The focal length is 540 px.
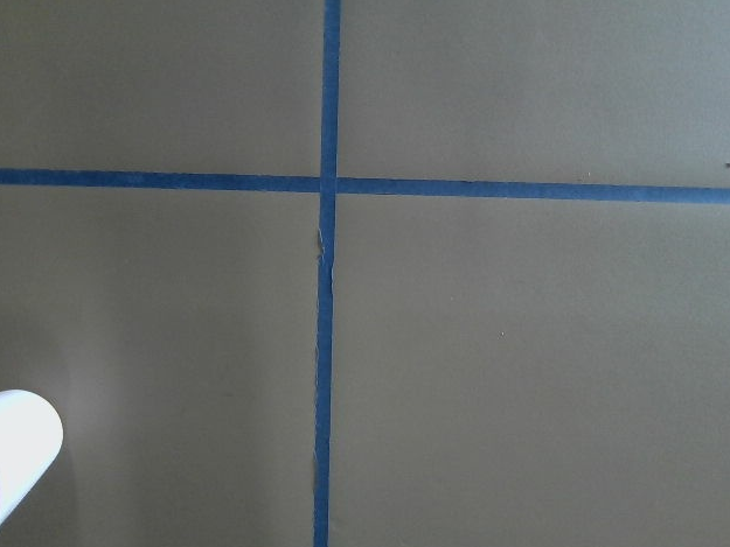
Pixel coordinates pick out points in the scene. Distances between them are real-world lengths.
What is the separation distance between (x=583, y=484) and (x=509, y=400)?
0.081 meters

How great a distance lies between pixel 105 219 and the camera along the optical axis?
340mm

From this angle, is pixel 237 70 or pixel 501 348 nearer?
pixel 237 70

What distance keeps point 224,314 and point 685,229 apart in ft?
1.006

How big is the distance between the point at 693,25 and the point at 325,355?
0.316 m

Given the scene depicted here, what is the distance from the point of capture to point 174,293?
13.67 inches

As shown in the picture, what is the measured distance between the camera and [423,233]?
1.143 feet

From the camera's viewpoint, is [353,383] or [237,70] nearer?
[237,70]

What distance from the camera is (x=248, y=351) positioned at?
1.159 feet

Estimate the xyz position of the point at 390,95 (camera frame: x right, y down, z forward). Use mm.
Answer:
(16, -112, 338)

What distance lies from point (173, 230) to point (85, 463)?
16.7 cm

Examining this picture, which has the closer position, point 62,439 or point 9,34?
point 9,34

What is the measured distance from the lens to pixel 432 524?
1.219 feet

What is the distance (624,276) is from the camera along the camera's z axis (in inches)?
14.03

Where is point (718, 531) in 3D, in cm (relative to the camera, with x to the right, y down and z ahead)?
(25.1, 18.4, 38.0)

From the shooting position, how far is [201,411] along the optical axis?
0.356 m

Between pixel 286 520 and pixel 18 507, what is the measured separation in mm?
179

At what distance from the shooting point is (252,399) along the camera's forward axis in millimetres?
357

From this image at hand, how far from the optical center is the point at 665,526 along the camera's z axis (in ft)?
1.240

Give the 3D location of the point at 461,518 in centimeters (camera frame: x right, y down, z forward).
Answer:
(6.7, 16.9, 37.2)

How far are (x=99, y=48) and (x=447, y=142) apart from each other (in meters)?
0.221
